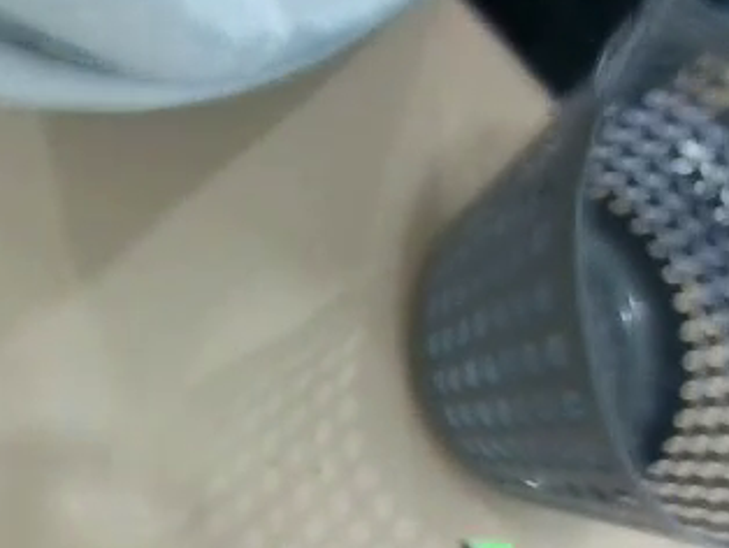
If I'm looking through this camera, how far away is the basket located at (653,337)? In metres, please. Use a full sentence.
The depth of the basket located at (653,337) is 0.558 m.
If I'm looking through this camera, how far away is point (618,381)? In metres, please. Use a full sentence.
The depth of point (618,381) is 0.549 m.
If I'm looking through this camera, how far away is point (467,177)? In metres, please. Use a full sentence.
The depth of point (467,177) is 0.549 m.
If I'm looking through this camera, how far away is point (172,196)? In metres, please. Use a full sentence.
The depth of point (172,196) is 0.468 m.
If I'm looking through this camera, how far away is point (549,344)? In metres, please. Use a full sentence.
The depth of point (549,344) is 0.341 m.
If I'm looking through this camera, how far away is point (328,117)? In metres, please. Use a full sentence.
The depth of point (328,117) is 0.519 m.
